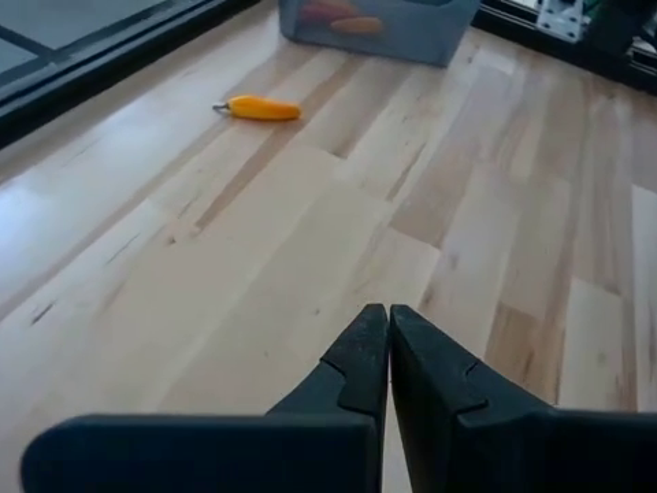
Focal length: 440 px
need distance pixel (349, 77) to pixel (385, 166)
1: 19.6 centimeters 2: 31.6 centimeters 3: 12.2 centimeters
3
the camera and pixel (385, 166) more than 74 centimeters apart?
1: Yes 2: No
2
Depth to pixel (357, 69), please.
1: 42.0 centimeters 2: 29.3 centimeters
1
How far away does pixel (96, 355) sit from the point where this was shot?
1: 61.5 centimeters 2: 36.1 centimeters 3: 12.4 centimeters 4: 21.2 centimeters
4
